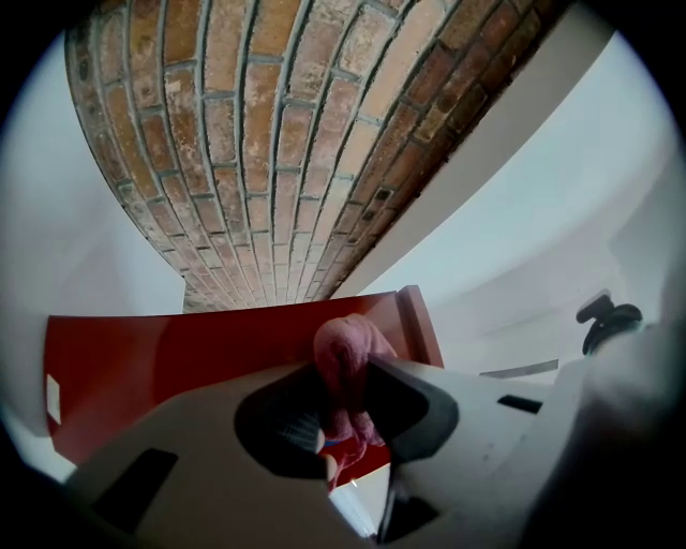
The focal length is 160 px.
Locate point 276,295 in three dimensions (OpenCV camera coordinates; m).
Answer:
(-0.356, 0.106, 0.835)

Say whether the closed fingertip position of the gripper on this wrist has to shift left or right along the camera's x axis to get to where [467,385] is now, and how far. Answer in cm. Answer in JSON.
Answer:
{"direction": "right", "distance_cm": 3.8}

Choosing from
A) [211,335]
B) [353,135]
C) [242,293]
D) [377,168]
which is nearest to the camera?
[211,335]

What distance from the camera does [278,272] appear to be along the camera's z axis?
621mm

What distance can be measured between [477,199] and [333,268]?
55.5 cm

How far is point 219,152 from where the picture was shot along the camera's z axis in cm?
19.2

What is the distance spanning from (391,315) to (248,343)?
0.487 feet

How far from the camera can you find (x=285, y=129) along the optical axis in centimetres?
19.7

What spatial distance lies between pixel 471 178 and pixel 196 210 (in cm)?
55.4

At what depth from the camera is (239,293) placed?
71.5 centimetres

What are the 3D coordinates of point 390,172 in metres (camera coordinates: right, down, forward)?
(0.107, -0.229, 0.313)

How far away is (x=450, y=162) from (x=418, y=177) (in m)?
0.092

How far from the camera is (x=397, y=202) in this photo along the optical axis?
401 mm

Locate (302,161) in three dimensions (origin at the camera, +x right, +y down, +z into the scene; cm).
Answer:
(-7.2, -21.2, 25.8)

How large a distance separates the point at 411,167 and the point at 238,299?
3.054 ft

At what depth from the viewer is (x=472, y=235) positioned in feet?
1.138

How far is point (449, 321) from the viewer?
190.2cm

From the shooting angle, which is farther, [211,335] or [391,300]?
[391,300]

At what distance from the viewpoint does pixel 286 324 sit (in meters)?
0.137

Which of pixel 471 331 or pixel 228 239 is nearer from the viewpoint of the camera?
pixel 228 239

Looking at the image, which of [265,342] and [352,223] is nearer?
[265,342]

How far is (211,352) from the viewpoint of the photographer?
0.104 m

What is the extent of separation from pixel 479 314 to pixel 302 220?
2.141 meters

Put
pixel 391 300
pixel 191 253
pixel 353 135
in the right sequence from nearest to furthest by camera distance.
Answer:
pixel 391 300, pixel 353 135, pixel 191 253

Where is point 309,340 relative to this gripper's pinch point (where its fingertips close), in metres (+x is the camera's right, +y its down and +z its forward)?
(-0.037, 0.004, 0.026)

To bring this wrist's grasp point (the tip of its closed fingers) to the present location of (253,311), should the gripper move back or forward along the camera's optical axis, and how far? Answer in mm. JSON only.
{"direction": "forward", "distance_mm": 23}

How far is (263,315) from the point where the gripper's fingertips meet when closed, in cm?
8.3
